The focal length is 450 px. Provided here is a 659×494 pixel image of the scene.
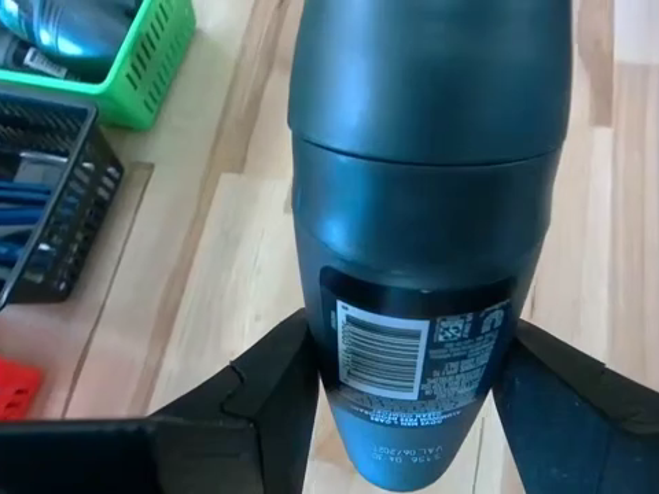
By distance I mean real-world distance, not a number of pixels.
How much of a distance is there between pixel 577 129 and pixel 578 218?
0.183 feet

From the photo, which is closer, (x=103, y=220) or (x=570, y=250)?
(x=570, y=250)

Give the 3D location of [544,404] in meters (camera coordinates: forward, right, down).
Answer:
(0.073, 0.037, 0.027)

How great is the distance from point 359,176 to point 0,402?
239mm

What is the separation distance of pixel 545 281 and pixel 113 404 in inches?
9.20

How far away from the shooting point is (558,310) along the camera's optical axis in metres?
0.22

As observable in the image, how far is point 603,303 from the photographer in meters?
0.21

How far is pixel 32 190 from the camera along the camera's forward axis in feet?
0.91

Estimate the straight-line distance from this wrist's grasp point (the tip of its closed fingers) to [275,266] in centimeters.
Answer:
14.8

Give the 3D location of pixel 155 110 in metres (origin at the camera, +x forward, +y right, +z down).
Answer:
(0.287, -0.108, -0.086)

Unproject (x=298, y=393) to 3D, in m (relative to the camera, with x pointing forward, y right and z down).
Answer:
(0.080, -0.005, 0.026)

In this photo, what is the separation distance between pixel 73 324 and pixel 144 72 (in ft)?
0.49

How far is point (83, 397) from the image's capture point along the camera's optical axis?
0.24m

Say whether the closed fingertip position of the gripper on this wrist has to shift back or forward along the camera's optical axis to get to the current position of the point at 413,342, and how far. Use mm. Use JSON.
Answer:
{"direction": "back", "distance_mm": 35}

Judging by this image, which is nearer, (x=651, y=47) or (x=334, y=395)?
(x=334, y=395)

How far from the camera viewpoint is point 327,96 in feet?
0.20

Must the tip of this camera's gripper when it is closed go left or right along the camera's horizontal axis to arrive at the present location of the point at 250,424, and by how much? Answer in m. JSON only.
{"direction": "left", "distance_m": 0.028}

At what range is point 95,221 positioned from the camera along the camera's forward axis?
261mm

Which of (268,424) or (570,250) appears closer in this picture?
(268,424)

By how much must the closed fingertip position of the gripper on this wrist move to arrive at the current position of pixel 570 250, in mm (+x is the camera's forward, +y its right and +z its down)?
(117, 109, -18)

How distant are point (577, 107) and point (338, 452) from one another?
0.23m

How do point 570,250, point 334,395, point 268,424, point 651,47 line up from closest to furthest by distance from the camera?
1. point 268,424
2. point 334,395
3. point 570,250
4. point 651,47

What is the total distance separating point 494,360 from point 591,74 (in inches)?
9.80

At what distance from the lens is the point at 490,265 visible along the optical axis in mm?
67

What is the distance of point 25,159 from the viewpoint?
0.963 feet

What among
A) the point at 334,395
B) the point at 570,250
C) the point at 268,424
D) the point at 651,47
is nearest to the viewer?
the point at 268,424

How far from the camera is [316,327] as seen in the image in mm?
86
